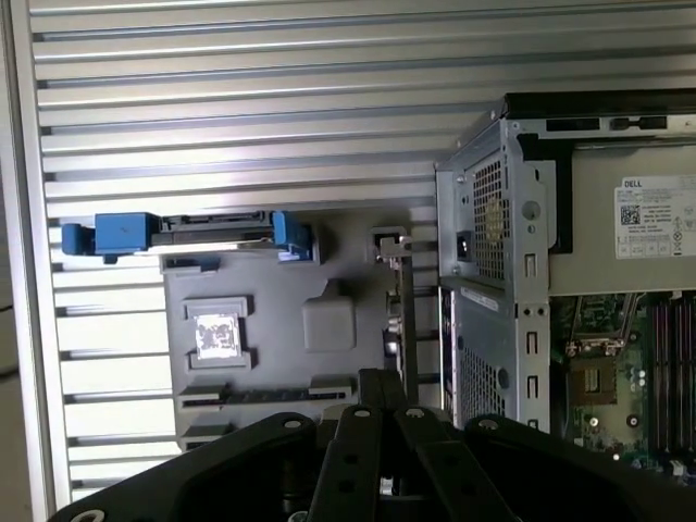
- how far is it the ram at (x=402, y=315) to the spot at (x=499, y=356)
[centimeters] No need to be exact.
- 8 cm.
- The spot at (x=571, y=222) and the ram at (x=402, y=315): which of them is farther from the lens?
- The ram at (x=402, y=315).
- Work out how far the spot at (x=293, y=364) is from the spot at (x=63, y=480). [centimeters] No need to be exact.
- 24 cm.
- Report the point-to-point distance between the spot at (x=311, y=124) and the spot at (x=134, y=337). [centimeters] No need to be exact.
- 25 cm.
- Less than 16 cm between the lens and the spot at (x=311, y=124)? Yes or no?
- No.
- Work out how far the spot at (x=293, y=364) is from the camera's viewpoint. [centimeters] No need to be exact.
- 37 cm.
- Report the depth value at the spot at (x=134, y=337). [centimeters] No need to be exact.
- 38 cm.
